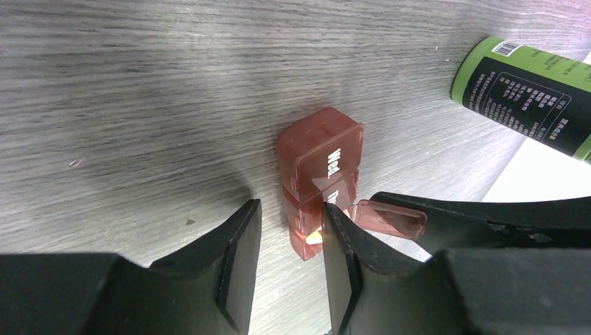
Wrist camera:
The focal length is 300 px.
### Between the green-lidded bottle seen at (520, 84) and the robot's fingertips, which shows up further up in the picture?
In the picture, the green-lidded bottle seen at (520, 84) appears further up.

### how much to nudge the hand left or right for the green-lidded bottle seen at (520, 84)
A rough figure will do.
14 centimetres to the right, roughly.

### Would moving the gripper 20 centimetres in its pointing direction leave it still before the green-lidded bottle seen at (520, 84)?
no

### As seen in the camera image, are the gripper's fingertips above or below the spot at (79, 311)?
The gripper's fingertips appear above the spot at (79, 311) in the camera image.

